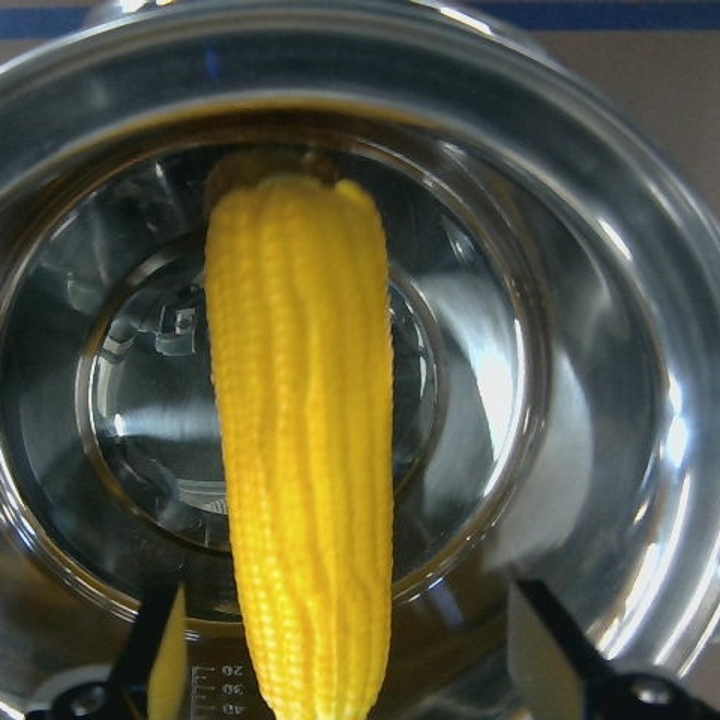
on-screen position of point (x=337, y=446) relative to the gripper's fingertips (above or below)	above
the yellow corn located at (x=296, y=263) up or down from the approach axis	up
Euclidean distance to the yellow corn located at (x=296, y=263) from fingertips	8.5 centimetres
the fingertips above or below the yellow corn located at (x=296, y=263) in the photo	below
